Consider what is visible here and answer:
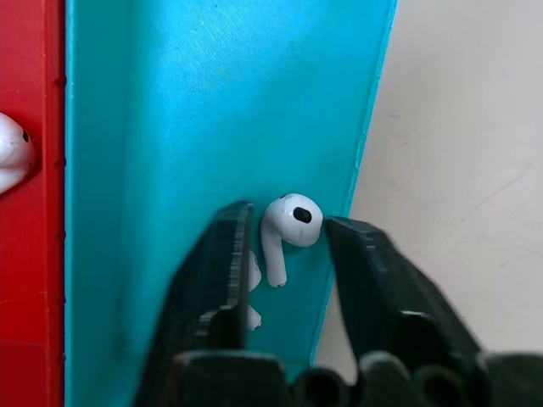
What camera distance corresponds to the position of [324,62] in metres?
0.092

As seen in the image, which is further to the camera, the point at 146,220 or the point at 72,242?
the point at 146,220

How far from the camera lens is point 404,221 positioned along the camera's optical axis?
0.361 ft

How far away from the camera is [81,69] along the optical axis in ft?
0.215

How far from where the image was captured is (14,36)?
3.31 inches

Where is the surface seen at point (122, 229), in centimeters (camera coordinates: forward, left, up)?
(9.7, 4.2, -0.8)

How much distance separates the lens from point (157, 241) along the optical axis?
0.331 ft

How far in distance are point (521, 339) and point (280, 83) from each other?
0.131 meters

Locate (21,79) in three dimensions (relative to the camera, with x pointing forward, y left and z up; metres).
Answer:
(0.087, 0.064, 0.032)

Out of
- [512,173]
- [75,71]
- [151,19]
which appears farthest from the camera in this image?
[512,173]

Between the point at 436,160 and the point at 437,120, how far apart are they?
0.012 meters

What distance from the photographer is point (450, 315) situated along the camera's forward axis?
6.3 centimetres

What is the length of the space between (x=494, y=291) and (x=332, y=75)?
0.098 m

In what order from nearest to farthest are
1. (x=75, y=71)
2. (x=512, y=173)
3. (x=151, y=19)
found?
(x=75, y=71)
(x=151, y=19)
(x=512, y=173)

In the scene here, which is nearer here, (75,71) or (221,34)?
(75,71)

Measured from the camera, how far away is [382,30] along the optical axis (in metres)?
0.091

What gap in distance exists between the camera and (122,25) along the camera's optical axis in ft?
0.265

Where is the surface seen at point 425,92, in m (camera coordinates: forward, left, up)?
(0.100, -0.048, 0.033)

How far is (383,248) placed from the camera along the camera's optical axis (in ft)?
0.243

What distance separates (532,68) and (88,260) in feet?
0.454

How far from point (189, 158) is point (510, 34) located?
10.3 centimetres

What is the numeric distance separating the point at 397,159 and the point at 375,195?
13 millimetres

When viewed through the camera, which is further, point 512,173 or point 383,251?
point 512,173
